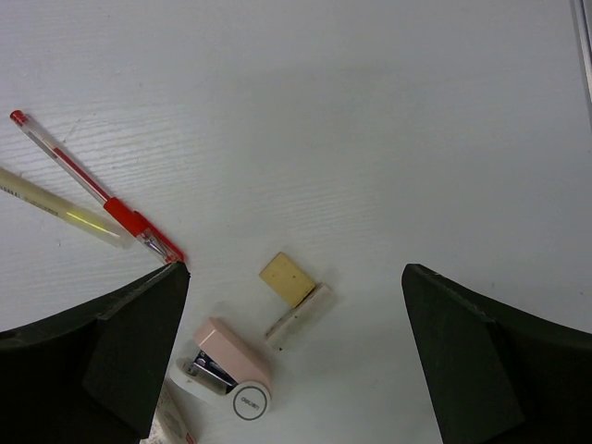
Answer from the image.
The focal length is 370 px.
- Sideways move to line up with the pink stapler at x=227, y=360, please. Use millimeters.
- left 40 millimeters
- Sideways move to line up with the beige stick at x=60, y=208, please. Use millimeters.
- left 149 millimeters
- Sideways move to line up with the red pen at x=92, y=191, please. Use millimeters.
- left 131 millimeters
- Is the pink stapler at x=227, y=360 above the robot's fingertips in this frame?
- no
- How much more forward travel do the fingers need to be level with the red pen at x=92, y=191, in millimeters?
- 87 millimeters
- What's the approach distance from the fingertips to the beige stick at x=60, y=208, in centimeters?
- 7.4 centimeters
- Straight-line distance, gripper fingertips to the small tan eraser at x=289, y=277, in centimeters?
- 9.2 centimeters
